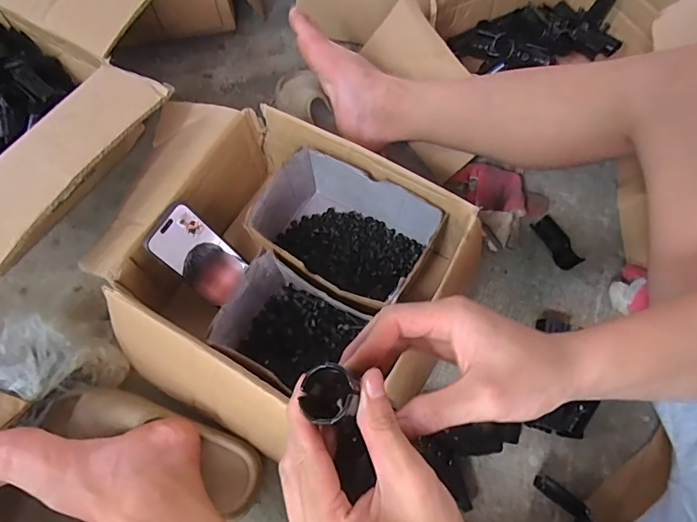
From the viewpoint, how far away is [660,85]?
1.448 ft

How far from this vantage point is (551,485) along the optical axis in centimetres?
48.8

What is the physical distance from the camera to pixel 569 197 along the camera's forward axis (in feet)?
2.219

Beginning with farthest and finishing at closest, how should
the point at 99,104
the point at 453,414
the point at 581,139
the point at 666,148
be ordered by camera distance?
the point at 99,104
the point at 581,139
the point at 666,148
the point at 453,414

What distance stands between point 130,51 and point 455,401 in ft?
2.794

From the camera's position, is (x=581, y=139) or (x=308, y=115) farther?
(x=308, y=115)

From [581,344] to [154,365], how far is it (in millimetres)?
440

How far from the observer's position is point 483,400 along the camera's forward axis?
262mm

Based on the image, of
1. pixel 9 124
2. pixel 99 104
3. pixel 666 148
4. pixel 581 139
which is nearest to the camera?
pixel 666 148

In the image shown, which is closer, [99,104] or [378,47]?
[99,104]

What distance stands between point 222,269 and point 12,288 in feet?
1.009

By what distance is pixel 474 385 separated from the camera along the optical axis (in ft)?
0.878

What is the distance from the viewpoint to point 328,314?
1.902ft

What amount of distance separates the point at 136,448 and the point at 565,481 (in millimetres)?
461

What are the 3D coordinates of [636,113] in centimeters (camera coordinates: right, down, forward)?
(29.2, -14.9, 46.0)

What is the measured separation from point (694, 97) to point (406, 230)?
1.102 ft

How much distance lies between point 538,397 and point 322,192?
464mm

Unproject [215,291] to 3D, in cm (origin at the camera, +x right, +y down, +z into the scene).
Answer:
(-17.0, 3.8, 57.8)

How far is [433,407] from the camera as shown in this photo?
10.53 inches

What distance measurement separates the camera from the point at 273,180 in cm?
56.1

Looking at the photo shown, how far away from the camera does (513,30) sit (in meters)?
0.718

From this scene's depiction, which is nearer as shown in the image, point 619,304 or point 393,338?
point 393,338

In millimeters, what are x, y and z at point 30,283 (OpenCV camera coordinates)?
(-442, 32, 630)
